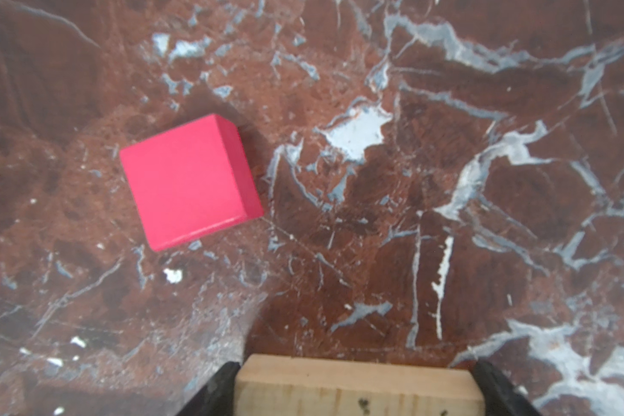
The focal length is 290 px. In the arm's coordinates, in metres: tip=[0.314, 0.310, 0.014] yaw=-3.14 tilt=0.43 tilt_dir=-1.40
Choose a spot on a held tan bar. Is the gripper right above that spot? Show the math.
Held tan bar: at (360, 410)
Going straight down, the gripper lands at: (350, 376)
Error right in the image ≈ 0.004 m
Error up in the image ≈ -0.004 m
Image right, in the arm's axes = (cos(yaw), sin(yaw)) = (cos(-3.14), sin(-3.14)) = (-1.000, -0.002)
Image up, in the arm's axes = (-sin(yaw), cos(yaw)) = (0.002, -1.000)
Move = error right × image right + error up × image up = 0.004 × (-1.000, -0.002) + (-0.004) × (0.002, -1.000) = (-0.004, 0.004) m
Goal = tip + move = (0.314, 0.310) + (-0.004, 0.004) = (0.310, 0.314) m
Length of the move = √((-0.004)² + 0.004²) = 0.006 m
Lined up (within 0.02 m)? 0.006 < 0.02, so yes
